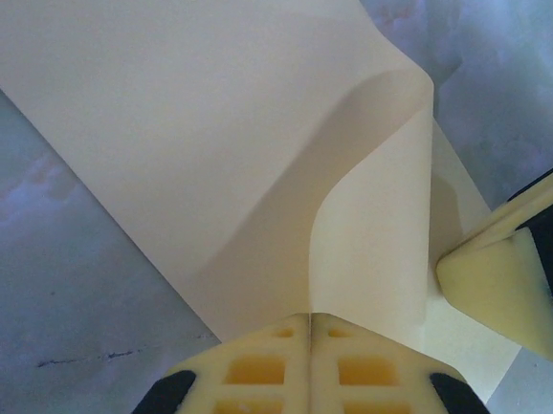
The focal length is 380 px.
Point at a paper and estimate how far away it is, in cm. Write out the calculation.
Pixel: (222, 101)
Opposite edges: (64, 158), (430, 158)
Size in the image = 430 - 64 = 366 px
Actual size ≈ 10.6 cm
Distance from the camera = focal length * actual size / size in the image = 380 * 10.6 / 366 = 11.0 cm
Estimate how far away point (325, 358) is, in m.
0.07
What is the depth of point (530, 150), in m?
0.15
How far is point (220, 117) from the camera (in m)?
0.10
